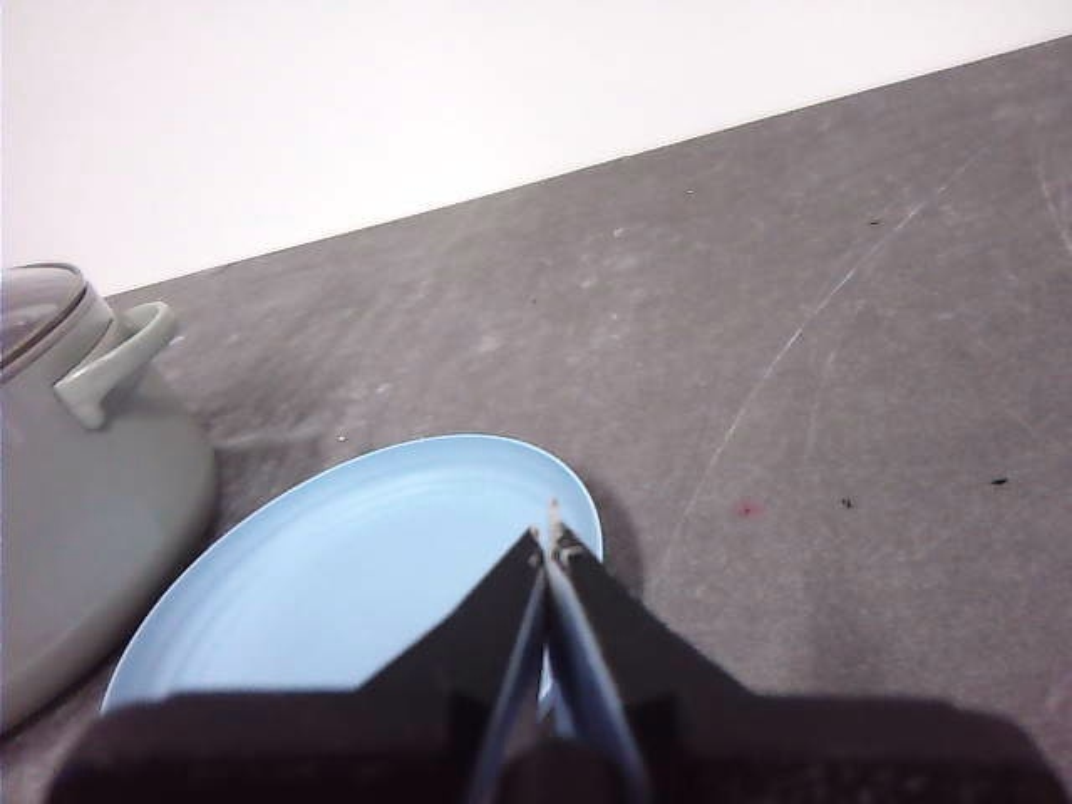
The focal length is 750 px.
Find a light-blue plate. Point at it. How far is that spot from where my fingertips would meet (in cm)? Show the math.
Where the fingertips would meet: pixel (548, 545), depth ≈ 13.4 cm
Light-blue plate: pixel (325, 585), depth ≈ 33.2 cm
Forward = object depth − fingertip depth = 33.2 − 13.4 = 19.8 cm
Right of the fingertips ≈ -9.8 cm
Down from the fingertips ≈ 5.6 cm
Total distance = √(forward² + right² + down²) = √(19.8² + (-9.8)² + 5.6²) = 22.8 cm
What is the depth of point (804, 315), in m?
0.405
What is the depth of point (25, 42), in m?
0.762
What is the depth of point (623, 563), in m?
0.298
